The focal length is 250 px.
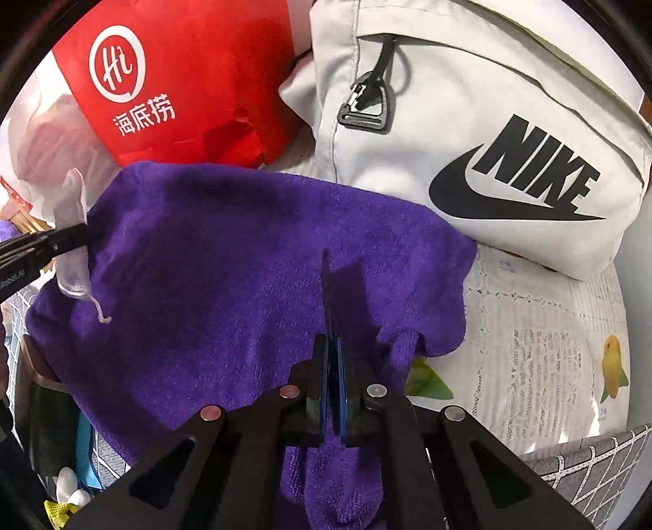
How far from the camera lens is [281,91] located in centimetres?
15.3

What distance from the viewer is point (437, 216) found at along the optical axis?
0.137 metres

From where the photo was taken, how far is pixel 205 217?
0.183m

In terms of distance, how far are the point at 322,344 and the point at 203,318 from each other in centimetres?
9.1

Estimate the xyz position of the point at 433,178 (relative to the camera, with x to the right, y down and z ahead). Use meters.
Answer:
(0.059, -0.057, 0.129)

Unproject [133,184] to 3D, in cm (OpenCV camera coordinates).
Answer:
(-22.1, -10.3, 20.2)

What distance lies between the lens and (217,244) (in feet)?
0.565

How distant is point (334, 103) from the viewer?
133 millimetres

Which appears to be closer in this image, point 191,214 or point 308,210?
point 308,210

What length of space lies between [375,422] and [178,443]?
59 mm

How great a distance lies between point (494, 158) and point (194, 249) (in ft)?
0.692

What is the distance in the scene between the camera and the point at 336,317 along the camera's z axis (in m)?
0.143

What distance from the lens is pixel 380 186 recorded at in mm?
147

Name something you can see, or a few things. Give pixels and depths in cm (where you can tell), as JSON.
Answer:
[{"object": "grey checked cloth", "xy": [591, 461]}, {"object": "beige Nike bag", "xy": [489, 143], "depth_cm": 10.1}, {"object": "fruit-print cover", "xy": [530, 347], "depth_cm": 13.0}]

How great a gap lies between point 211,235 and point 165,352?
9.3 cm

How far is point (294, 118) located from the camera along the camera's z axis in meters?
0.214

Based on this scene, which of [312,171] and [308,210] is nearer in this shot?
[308,210]

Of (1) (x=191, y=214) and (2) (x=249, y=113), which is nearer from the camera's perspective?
(2) (x=249, y=113)
